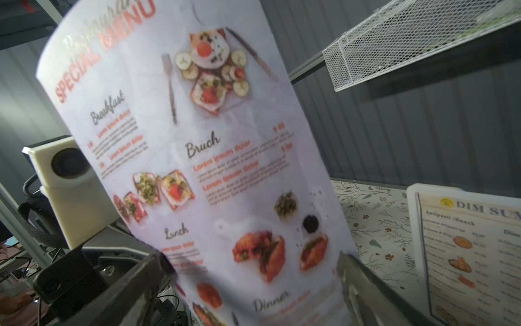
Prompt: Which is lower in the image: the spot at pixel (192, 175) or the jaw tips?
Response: the jaw tips

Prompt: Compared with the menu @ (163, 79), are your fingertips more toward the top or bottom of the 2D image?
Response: bottom

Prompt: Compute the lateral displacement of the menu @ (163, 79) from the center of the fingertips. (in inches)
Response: 1.5 in to the left

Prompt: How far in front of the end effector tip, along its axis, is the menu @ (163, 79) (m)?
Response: 0.018 m

